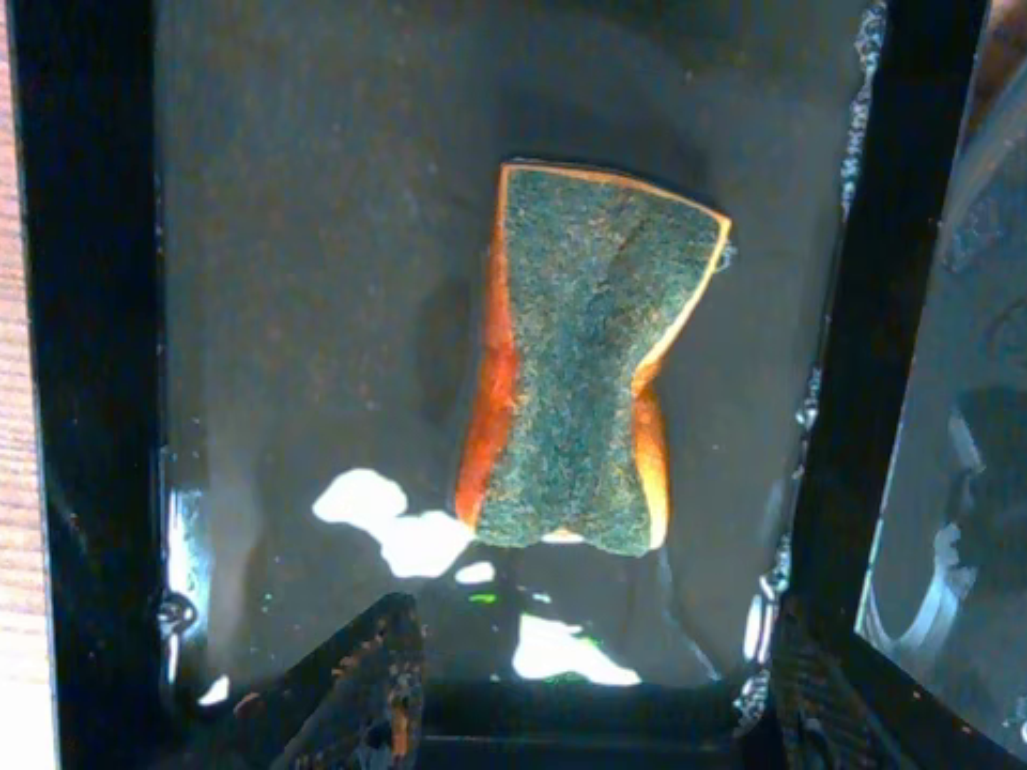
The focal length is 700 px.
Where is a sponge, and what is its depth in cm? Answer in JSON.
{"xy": [604, 255], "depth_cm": 15.7}
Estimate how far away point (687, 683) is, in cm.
21.5
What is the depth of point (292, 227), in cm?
17.4
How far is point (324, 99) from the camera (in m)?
0.17
